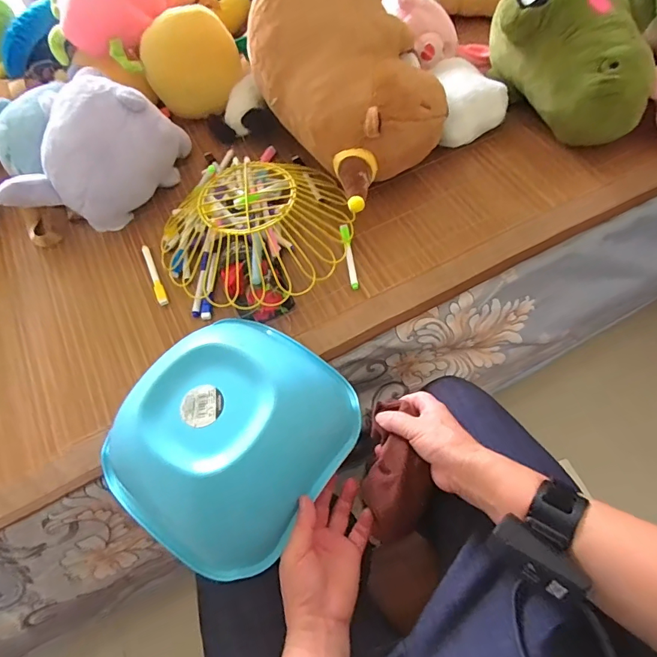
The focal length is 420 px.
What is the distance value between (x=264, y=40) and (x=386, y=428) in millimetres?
567

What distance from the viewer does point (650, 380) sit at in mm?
1305

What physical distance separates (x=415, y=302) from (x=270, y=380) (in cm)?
24.8

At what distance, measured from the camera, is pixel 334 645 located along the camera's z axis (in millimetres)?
359

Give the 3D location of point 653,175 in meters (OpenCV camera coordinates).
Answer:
(0.497, -0.233, 0.643)

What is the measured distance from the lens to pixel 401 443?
17.48 inches

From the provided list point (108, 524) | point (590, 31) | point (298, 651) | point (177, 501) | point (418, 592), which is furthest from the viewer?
point (590, 31)

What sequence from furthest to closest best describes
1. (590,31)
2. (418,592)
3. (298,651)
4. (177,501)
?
(590,31), (418,592), (177,501), (298,651)

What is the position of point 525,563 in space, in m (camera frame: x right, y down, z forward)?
(0.148, 0.177, 0.312)

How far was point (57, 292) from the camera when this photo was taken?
0.628 metres

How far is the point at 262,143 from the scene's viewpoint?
2.410ft

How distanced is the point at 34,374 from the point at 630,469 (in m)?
1.761

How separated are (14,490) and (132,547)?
0.163 m

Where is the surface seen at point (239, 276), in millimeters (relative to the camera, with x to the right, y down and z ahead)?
(-119, -70, 568)

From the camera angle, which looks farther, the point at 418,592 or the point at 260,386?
the point at 418,592

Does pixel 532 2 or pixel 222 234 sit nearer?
pixel 222 234

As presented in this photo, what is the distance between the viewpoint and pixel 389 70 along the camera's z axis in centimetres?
57.5

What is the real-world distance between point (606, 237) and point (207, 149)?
68.0 centimetres

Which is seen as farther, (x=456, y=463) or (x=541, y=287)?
(x=541, y=287)

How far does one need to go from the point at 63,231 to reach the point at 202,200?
0.252 metres

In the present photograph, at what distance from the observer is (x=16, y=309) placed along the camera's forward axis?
0.624 meters

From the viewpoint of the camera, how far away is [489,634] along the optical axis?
358 millimetres

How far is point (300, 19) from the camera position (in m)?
0.568
